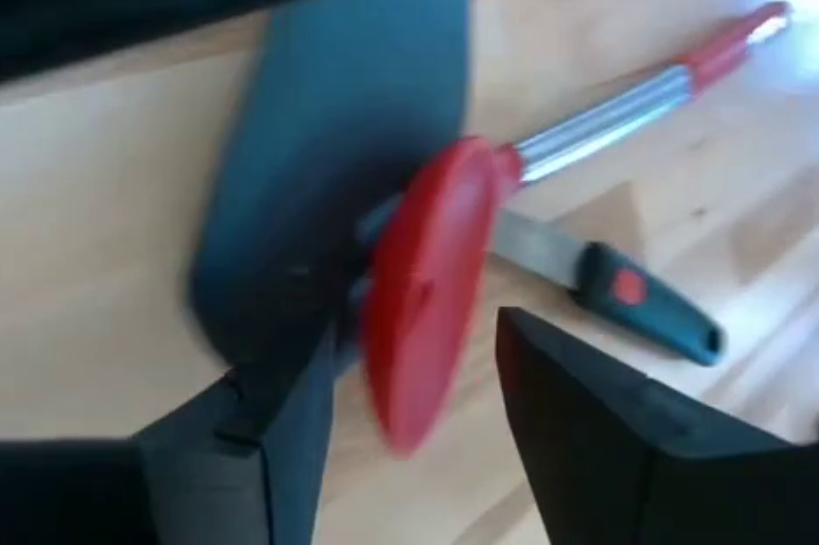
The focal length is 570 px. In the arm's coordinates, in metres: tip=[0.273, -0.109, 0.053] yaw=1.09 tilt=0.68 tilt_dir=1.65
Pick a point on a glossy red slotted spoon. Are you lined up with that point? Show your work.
Glossy red slotted spoon: at (421, 302)
Spot straight below the gripper: (412, 332)
Offset right in the image ≈ 0.005 m
Offset up in the image ≈ 0.005 m
Image right, in the arm's axes = (cos(yaw), sin(yaw)) = (cos(1.09), sin(1.09)) = (0.462, 0.887)
Image up, in the arm's axes = (-sin(yaw), cos(yaw)) = (-0.887, 0.462)
Move = offset right × image right + offset up × image up = 0.005 × (0.462, 0.887) + 0.005 × (-0.887, 0.462) = (-0.002, 0.007) m
New position = tip + move = (0.273, -0.109) + (-0.002, 0.007) = (0.271, -0.102) m
Distance to move = √((-0.002)² + 0.007²) = 0.007 m
Lined up (within 0.02 m)? 0.007 < 0.02, so yes
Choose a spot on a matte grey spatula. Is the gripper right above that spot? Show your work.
Matte grey spatula: at (332, 179)
Spot straight below the gripper: (412, 332)
Offset right in the image ≈ 0.015 m, ignoring height (the point only appears left of the landing spot because of the viewpoint)
Offset up in the image ≈ 0.035 m
Image right, in the arm's axes = (cos(yaw), sin(yaw)) = (cos(1.09), sin(1.09)) = (0.462, 0.887)
Image up, in the arm's axes = (-sin(yaw), cos(yaw)) = (-0.887, 0.462)
Move = offset right × image right + offset up × image up = 0.015 × (0.462, 0.887) + 0.035 × (-0.887, 0.462) = (-0.024, 0.029) m
New position = tip + move = (0.273, -0.109) + (-0.024, 0.029) = (0.249, -0.080) m
Distance to move = √((-0.024)² + 0.029²) = 0.038 m
Lined up (within 0.02 m)? 0.038 ≥ 0.02, so no
